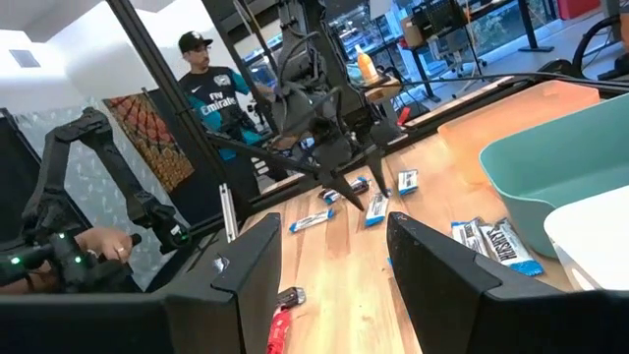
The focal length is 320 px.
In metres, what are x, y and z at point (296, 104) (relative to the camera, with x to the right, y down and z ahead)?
(-0.023, -0.097, 0.443)

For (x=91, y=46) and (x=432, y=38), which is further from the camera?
(x=432, y=38)

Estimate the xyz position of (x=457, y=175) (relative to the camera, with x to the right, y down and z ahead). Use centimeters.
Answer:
(22.9, 0.0, 51.0)

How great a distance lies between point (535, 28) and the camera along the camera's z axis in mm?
3629

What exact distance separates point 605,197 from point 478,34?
13.563 feet

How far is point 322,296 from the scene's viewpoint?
0.40 metres

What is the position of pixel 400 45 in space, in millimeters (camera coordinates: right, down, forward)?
(991, -1475, 3643)

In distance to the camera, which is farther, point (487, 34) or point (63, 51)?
point (487, 34)

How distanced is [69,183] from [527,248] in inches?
109.55

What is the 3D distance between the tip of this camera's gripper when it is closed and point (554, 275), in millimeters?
267

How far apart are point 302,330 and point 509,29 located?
4.35 meters

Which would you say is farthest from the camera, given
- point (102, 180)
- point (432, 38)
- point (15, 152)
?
point (432, 38)

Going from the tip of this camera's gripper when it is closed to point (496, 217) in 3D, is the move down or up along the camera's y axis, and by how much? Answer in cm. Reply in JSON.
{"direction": "down", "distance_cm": 3.1}

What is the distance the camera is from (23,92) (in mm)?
2507

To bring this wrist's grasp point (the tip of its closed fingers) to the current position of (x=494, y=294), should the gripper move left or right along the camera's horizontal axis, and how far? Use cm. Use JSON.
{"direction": "right", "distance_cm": 2.3}

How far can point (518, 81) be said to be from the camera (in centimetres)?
69.4

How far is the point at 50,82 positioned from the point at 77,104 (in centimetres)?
26.2

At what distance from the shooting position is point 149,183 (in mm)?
3166

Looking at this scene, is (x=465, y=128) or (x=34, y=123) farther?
(x=34, y=123)

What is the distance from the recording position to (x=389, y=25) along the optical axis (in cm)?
359.4

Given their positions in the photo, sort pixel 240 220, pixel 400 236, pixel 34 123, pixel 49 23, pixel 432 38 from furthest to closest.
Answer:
1. pixel 432 38
2. pixel 49 23
3. pixel 34 123
4. pixel 240 220
5. pixel 400 236

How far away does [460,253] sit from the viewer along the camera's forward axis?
0.08 meters

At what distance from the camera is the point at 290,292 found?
42.6cm

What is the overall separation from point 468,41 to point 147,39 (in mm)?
3734

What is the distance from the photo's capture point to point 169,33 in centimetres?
292.3

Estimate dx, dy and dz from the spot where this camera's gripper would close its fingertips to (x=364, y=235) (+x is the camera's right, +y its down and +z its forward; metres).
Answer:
(0.066, 0.071, 0.374)

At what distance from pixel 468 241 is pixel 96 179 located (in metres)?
2.83
